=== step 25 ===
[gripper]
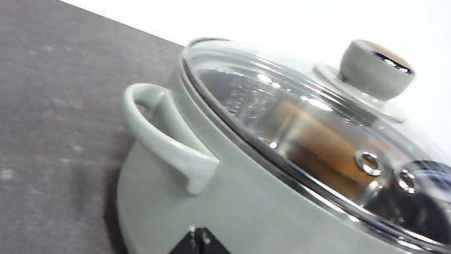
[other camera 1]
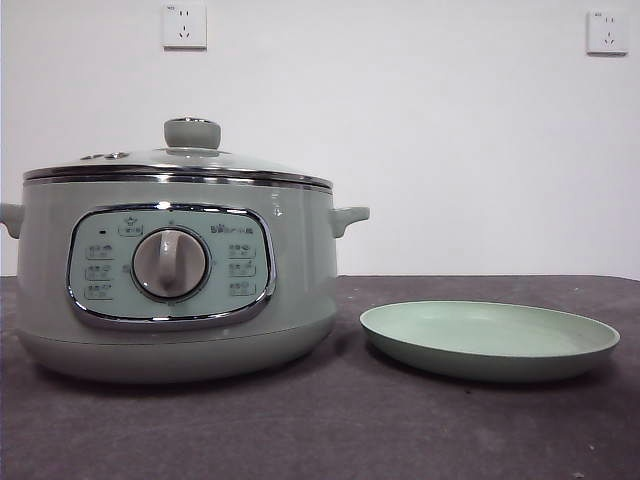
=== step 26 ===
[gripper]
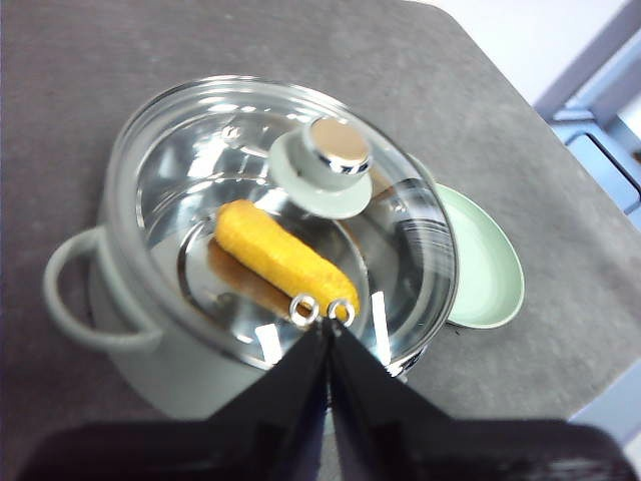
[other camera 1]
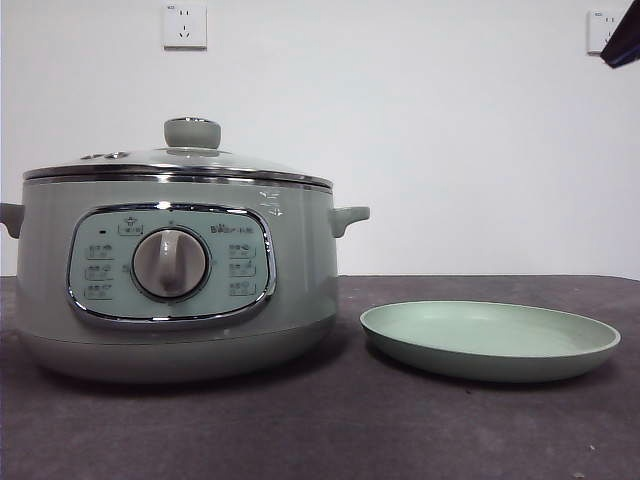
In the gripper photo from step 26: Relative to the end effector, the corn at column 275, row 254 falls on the left.
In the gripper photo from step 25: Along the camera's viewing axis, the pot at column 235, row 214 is eight inches out.
